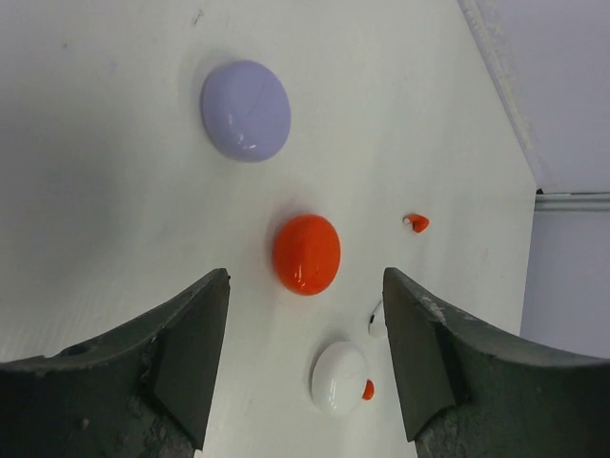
Between the red charging case at (305, 254) and the lavender charging case at (245, 112), what's the distance?
I get 0.082 meters.
Judge whether the lavender charging case at (245, 112) lies more than 0.4 meters away from the camera.
No.
Estimate depth: the red charging case at (305, 254).
0.209 meters from the camera.
How far off is point (576, 43) from whoever took this picture?
Roughly 0.435 meters.
Taking depth into account, what's the distance between point (254, 420) and point (471, 57)?
0.464 meters
Out of point (471, 57) and point (255, 139), which is closer in?
Should be point (255, 139).
dist point (576, 43) to point (14, 52)?
Somewhere around 0.541 meters.
How far back from the lens is point (254, 420)?
Roughly 0.211 meters from the viewpoint.
